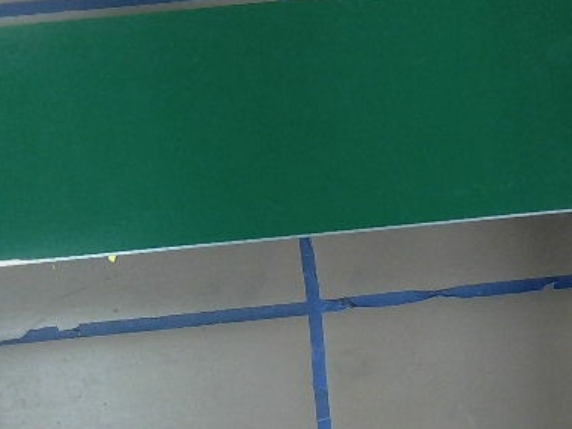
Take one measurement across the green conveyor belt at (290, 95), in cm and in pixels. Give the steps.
Actual span ≈ 14.8 cm
Edge pixels: (282, 2), (304, 233)
Span in pixels = √((304 − 282)² + (233 − 2)²) = 232 px
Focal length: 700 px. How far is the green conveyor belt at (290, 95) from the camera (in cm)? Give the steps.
Depth = focal length × actual span ÷ span in pixels = 700 × 14.8 ÷ 232 = 44.7 cm
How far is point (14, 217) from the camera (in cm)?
44.0
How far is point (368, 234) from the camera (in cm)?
52.4
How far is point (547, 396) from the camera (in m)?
0.533
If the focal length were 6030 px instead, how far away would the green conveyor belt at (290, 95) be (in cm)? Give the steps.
Depth = focal length × actual span ÷ span in pixels = 6030 × 14.8 ÷ 232 = 384.7 cm
